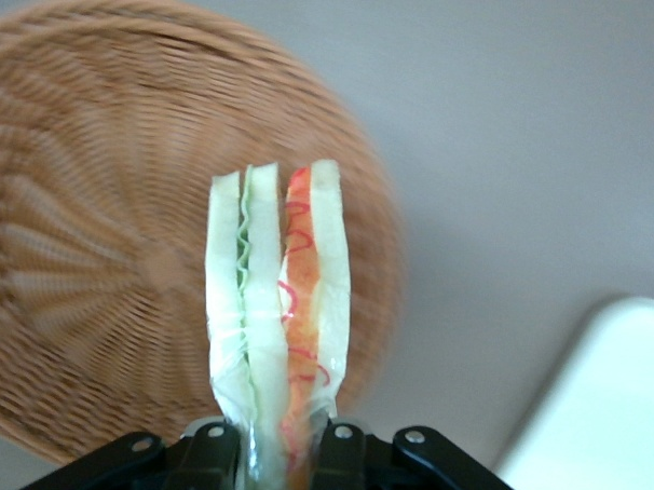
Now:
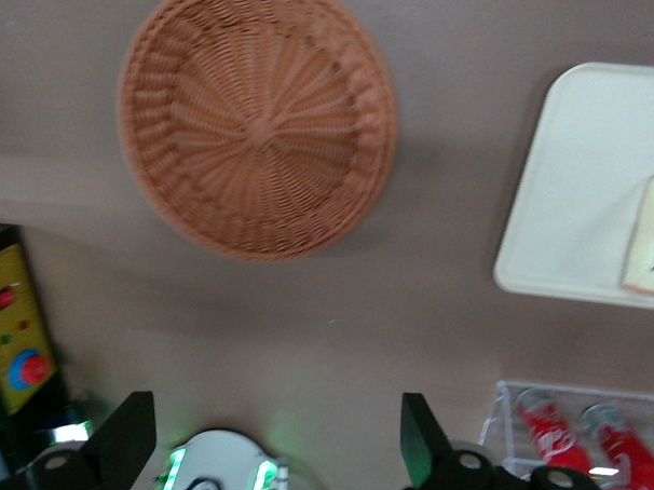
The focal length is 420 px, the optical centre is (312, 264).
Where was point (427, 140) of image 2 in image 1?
[418, 341]
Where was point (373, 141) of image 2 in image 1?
hidden
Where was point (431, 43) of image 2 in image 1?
[459, 212]
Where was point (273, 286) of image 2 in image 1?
out of view
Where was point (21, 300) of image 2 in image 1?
out of view
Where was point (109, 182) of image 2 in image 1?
out of view
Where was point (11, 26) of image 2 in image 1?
out of view
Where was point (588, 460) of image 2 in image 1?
out of view
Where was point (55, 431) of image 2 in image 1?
out of view
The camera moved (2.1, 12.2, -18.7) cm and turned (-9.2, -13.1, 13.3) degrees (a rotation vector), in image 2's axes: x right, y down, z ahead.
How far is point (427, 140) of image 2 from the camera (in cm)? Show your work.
Match in image 1: (418, 341)
Lens distortion: small
Corrected for the turn = (418, 341) rotated by (9.2, 13.1, -13.3) degrees = (534, 237)
Shift in x = 534 − 427 = 107 px
Pixels from centre = 534 − 312 = 222 px
Depth = (focal length × move right − pixels from centre × move ahead) ÷ shift = (420 × 2.1 − 222 × (-18.7)) ÷ 107 = (882 − (-4151.4)) ÷ 107 = 5033.4 ÷ 107 = 47.0 cm
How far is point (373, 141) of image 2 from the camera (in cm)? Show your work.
Match in image 1: hidden, so can't triangulate
Depth ≈ 44.7 cm
